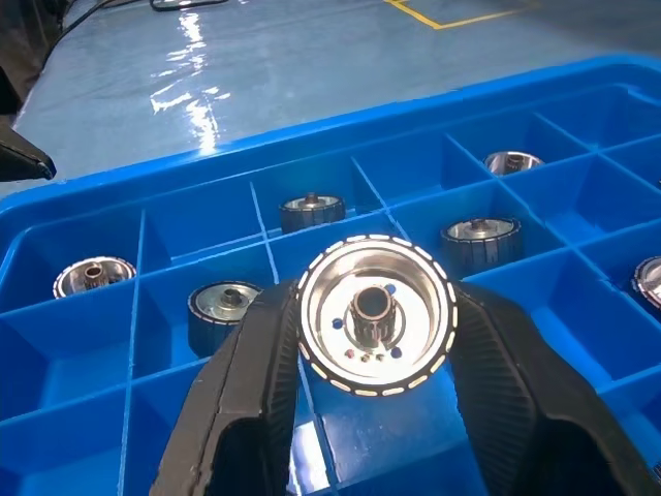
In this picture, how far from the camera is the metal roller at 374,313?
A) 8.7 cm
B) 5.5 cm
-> A
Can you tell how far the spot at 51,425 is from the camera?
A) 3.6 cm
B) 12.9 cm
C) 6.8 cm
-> B
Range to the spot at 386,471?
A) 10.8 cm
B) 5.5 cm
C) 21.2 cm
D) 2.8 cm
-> A
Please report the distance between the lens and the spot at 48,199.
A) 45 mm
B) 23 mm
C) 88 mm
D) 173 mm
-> D
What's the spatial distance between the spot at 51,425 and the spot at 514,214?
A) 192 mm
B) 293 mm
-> A
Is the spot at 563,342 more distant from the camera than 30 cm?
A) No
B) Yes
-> A
